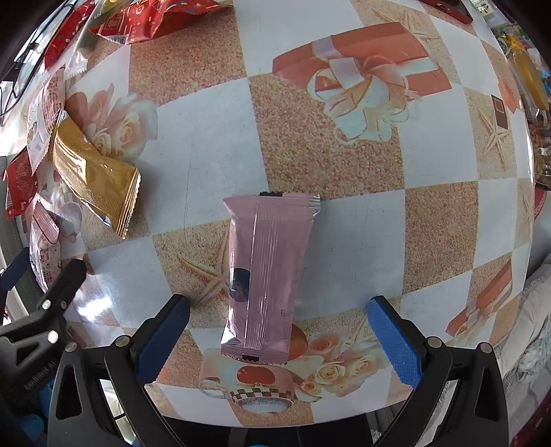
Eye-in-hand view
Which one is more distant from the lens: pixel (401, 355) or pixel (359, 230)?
Pixel (359, 230) is deeper.

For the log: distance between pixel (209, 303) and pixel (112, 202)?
approx 8.3 cm

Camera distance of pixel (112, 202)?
That's 9.0 cm.

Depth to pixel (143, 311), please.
Depth: 12.2 cm.

